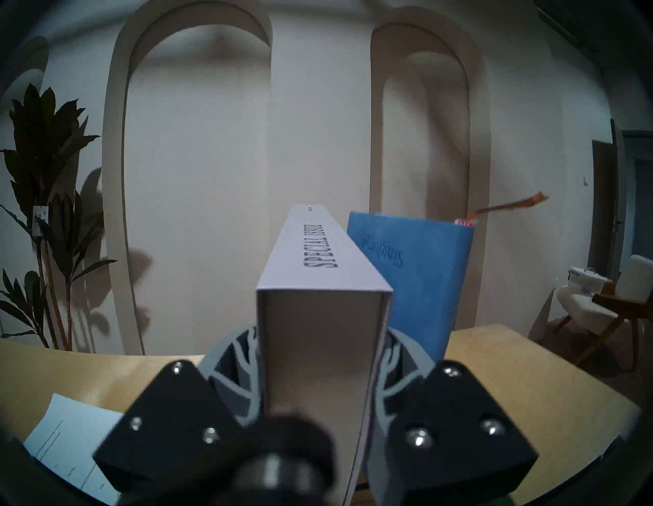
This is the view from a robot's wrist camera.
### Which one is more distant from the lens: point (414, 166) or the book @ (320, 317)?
point (414, 166)

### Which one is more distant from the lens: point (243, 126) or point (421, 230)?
point (243, 126)

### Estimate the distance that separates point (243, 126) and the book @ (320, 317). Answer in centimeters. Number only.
142

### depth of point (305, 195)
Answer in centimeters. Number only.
120

